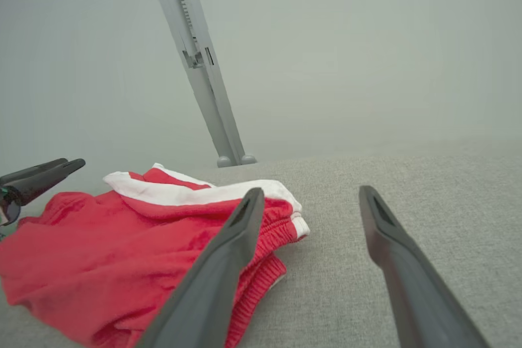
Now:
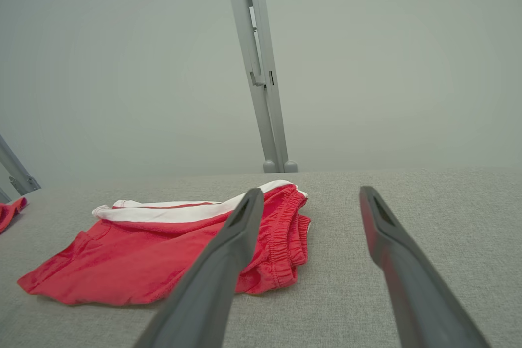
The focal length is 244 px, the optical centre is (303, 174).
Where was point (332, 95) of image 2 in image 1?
[284, 71]
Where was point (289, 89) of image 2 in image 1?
[233, 69]
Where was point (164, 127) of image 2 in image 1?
[92, 127]
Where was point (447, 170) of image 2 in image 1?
[421, 143]
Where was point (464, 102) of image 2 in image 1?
[433, 69]
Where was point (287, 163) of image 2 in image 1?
[245, 157]
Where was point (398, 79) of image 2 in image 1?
[357, 47]
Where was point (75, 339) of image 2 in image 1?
out of view
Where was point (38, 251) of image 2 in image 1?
out of view
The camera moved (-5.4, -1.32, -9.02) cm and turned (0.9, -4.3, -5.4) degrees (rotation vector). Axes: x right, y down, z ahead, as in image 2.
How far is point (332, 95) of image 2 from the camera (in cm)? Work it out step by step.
In image 1: (284, 71)
Lens distortion: small
Without the rotation = (284, 71) rotated by (-0.9, 4.3, 5.4) degrees = (312, 75)
Shift in x = 312 - 332 = -20 px
Pixels from centre = 312 - 303 = 9 px
Depth = (focal length * move right - pixels from centre * move ahead) / shift = (244 * (-5.4) - 9 * (-9.02)) / (-20) = (-1317.6 - (-81.18)) / (-20) = -1236.42 / (-20) = 61.8 cm
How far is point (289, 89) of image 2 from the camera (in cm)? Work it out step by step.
In image 1: (233, 69)
Lens distortion: small
Without the rotation = (233, 69) rotated by (-0.9, 4.3, 5.4) degrees = (262, 70)
Shift in x = 262 - 289 = -27 px
Pixels from centre = 262 - 303 = -41 px
Depth = (focal length * move right - pixels from centre * move ahead) / shift = (244 * (-5.4) - (-41) * (-9.02)) / (-27) = (-1317.6 - 369.82) / (-27) = -1687.42 / (-27) = 62.5 cm
